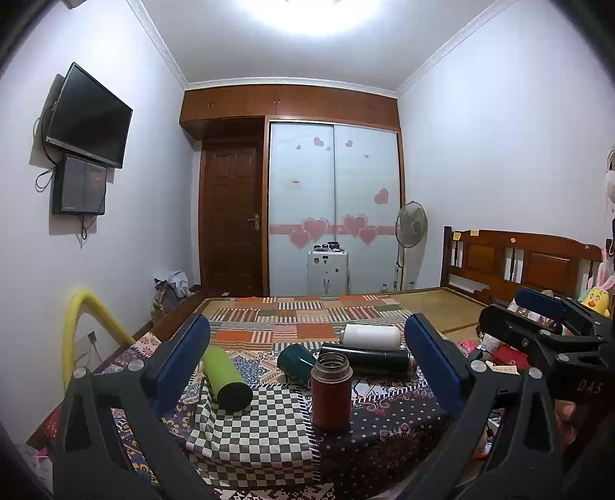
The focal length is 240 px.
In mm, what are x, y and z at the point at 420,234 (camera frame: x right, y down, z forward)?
(1043, -118, 2013)

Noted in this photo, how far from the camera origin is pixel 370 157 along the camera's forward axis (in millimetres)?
2405

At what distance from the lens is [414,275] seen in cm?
231.2

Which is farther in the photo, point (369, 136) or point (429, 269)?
point (369, 136)

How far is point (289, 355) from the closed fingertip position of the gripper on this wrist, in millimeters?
350

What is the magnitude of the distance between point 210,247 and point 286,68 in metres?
2.35

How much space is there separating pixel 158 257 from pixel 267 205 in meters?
1.19

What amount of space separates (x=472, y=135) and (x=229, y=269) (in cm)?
299.6

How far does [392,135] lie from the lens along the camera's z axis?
240.4 centimetres

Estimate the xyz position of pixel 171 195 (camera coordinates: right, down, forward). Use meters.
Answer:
(-1.438, -0.548, 2.156)

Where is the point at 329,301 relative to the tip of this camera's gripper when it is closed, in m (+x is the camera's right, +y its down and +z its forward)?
(0.146, 0.321, 1.405)

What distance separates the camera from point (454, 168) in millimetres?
1591

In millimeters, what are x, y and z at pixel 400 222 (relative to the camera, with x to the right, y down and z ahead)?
(806, -218, 1948)

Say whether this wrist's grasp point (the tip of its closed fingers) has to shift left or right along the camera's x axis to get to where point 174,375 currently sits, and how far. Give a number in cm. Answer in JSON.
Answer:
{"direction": "left", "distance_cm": 5.3}

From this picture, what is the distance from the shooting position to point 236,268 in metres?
2.95

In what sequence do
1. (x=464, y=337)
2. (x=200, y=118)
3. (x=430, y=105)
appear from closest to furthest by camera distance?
(x=464, y=337) < (x=430, y=105) < (x=200, y=118)

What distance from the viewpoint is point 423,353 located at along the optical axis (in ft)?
0.31

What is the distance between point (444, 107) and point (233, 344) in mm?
2310

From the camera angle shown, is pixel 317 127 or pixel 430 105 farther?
pixel 317 127

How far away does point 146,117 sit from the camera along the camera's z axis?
138.7cm

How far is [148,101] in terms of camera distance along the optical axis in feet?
4.44

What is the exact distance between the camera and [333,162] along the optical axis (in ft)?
7.79

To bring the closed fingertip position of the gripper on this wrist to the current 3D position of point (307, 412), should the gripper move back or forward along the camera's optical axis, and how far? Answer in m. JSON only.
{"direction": "forward", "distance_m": 0.199}

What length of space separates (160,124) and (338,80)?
6.426 feet

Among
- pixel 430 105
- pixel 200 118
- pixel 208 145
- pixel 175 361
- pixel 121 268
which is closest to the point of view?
pixel 175 361

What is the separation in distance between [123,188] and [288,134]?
1.71m
